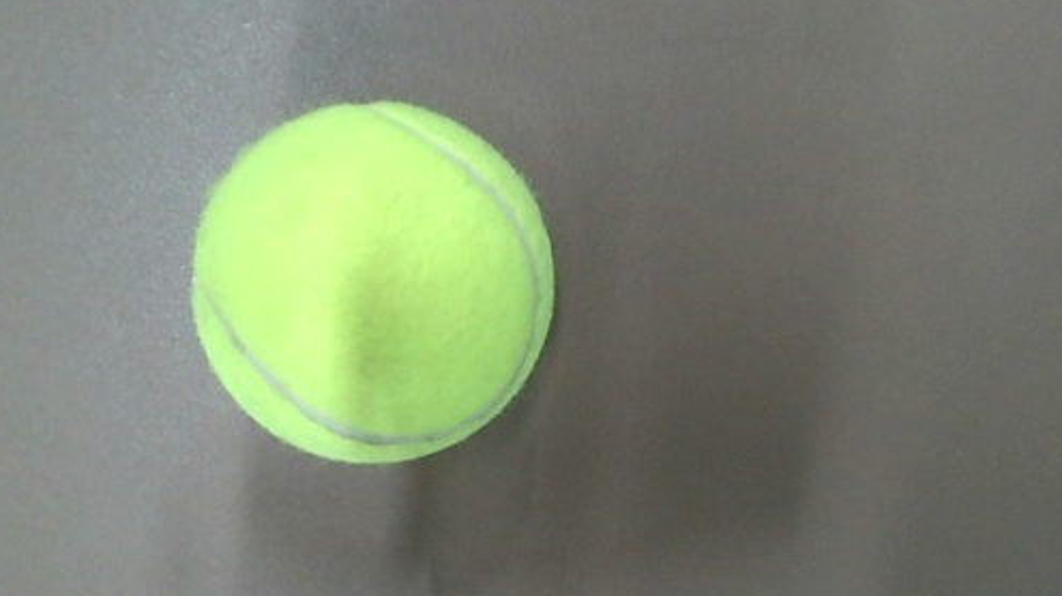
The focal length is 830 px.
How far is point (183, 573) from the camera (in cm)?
18.2
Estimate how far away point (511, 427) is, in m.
0.182
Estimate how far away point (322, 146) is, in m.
0.134
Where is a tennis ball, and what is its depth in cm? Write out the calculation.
Pixel: (376, 273)
Edges: (372, 103), (372, 462)
Span in the image = 462 - 103 = 359 px
True span: about 6.1 cm
Distance = focal length * true span / span in the image = 830 * 6.1 / 359 = 14.1 cm
